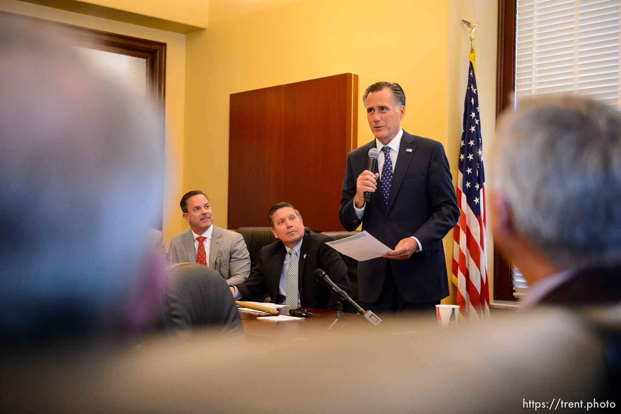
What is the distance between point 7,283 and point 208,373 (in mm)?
156

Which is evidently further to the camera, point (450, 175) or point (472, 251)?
point (472, 251)

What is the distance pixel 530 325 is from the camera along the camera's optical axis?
43 centimetres

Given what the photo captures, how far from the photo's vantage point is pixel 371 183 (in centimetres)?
319

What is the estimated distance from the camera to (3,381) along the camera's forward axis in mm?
401

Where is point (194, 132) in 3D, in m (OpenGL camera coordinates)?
(-1.35, 0.87, -7.18)

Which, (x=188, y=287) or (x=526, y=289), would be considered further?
(x=526, y=289)

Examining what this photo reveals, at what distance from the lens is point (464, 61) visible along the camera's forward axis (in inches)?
195

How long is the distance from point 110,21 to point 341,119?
2863 millimetres

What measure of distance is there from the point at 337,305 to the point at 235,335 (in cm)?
254

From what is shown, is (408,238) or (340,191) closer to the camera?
(408,238)

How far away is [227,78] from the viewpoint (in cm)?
679

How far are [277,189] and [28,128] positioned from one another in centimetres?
575

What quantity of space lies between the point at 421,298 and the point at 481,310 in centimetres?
161

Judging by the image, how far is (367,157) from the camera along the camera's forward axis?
140 inches

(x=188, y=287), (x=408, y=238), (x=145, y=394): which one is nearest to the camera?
(x=145, y=394)

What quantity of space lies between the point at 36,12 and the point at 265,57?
7.53 ft

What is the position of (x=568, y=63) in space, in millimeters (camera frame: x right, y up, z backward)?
(1987, 1100, -4746)

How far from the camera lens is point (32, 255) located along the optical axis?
42 centimetres

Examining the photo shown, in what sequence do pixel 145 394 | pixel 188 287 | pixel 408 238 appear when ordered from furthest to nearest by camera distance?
pixel 408 238 → pixel 188 287 → pixel 145 394

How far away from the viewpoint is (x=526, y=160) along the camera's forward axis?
67cm

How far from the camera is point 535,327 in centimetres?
43

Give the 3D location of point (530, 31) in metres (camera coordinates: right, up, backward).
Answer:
(1.79, 1.42, -5.00)
